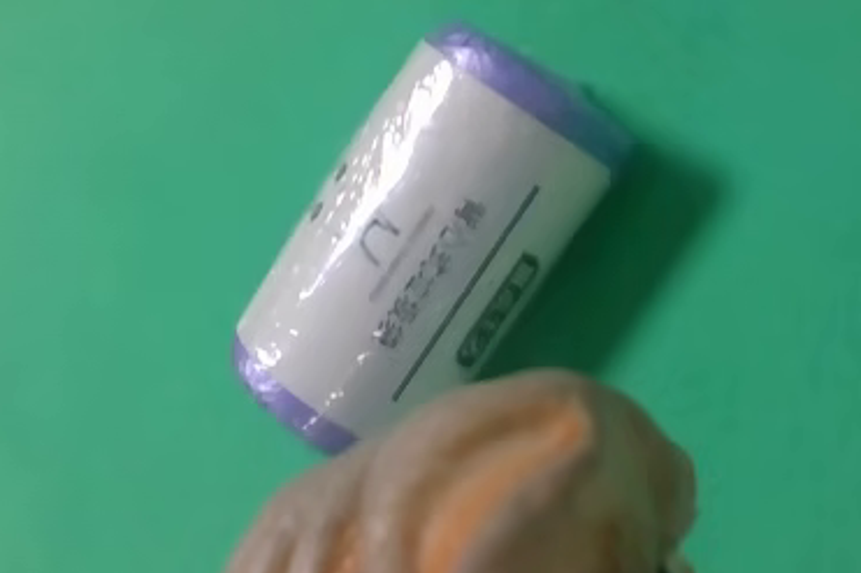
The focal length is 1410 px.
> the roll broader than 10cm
No
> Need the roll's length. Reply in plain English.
The longest visible dimension of the roll is 11.3cm.
